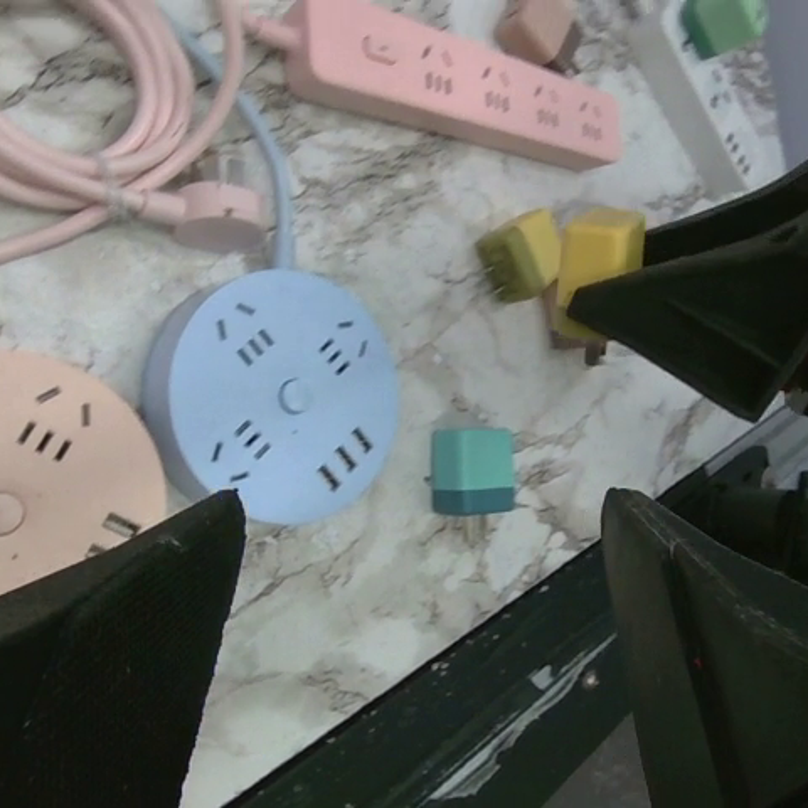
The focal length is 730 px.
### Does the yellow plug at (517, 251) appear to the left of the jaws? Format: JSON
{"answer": false}

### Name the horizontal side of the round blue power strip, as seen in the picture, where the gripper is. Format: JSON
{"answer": "right"}

